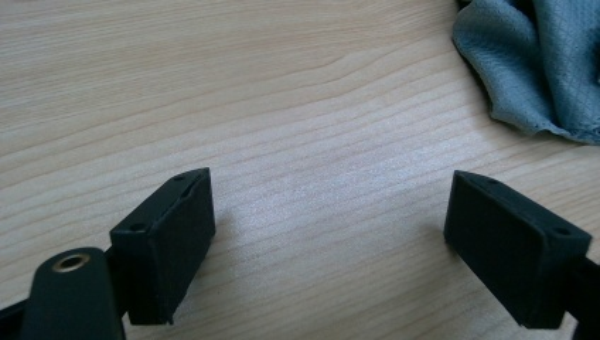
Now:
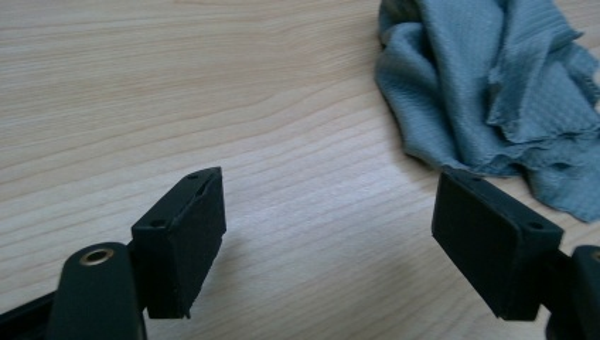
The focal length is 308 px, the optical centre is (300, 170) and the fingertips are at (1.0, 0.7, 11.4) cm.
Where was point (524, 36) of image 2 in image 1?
out of view
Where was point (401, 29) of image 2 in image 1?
out of view
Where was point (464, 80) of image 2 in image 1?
[572, 32]
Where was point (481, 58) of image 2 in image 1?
[593, 7]
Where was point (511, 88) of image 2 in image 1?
out of view
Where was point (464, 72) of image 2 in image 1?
[572, 24]
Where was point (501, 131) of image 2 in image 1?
out of view
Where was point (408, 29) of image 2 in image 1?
out of view
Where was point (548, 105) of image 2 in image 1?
out of view
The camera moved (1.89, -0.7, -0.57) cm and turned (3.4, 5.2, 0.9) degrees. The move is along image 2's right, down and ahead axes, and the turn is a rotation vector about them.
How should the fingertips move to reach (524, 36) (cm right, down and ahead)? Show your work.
Match in image 1: out of view, so can't triangulate
Depth: about 13.2 cm
Right of the camera = (x - centre x) * depth / focal length = (524 - 300) * 13.2 / 308 = 9.6 cm
Down from the camera = (y - centre y) * depth / focal length = (36 - 170) * 13.2 / 308 = -5.7 cm
From the fingertips = (right, down, depth) - fingertips = (9.6, -5.7, 13.2) - (1.0, 0.7, 11.4) = (8.6, -6.4, 1.8) cm
Between the fingers? no
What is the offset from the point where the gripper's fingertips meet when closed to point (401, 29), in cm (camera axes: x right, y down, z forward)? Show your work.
Match in image 1: out of view, so can't triangulate
Depth: about 14.2 cm
Right of the camera = (x - centre x) * depth / focal length = (401 - 300) * 14.2 / 308 = 4.7 cm
Down from the camera = (y - centre y) * depth / focal length = (29 - 170) * 14.2 / 308 = -6.5 cm
From the fingertips = (right, down, depth) - fingertips = (4.7, -6.5, 14.2) - (1.0, 0.7, 11.4) = (3.7, -7.2, 2.8) cm
Between the fingers? no
